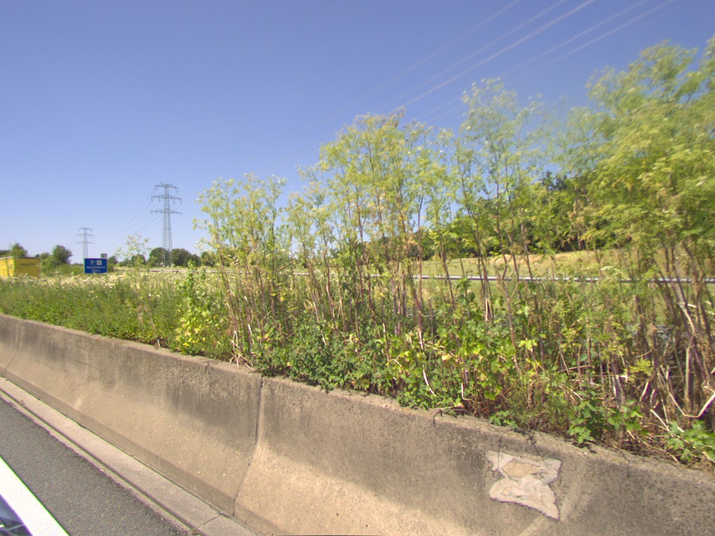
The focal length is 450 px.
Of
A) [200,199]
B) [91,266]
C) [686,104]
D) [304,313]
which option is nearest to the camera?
[686,104]

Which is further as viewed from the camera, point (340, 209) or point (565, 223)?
point (340, 209)

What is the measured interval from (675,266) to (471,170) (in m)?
1.10

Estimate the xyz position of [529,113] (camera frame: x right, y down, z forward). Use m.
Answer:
(0.83, -0.73, 2.21)

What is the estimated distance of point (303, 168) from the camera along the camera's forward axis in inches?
133

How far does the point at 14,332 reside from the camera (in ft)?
22.4

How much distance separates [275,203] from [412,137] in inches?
47.9

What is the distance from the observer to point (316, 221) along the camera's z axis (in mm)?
3118

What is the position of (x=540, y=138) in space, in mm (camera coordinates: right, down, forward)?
(902, -626, 2263)

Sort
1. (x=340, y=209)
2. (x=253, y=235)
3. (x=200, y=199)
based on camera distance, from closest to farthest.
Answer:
(x=340, y=209) < (x=253, y=235) < (x=200, y=199)

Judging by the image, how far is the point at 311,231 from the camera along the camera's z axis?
10.9ft

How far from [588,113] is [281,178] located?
80.6 inches

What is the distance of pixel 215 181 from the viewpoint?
3462 mm

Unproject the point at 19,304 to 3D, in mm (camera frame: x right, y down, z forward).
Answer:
(-5581, 585, 7079)

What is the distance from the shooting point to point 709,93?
2.09 m

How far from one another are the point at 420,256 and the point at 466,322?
1248 millimetres

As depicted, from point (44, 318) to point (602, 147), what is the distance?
7.37 m

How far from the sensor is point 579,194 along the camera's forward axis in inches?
91.8

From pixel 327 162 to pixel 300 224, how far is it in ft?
1.80

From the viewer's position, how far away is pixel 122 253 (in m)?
4.60

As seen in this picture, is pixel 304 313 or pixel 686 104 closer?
pixel 686 104

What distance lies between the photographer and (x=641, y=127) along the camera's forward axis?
7.13 ft

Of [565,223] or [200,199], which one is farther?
[200,199]
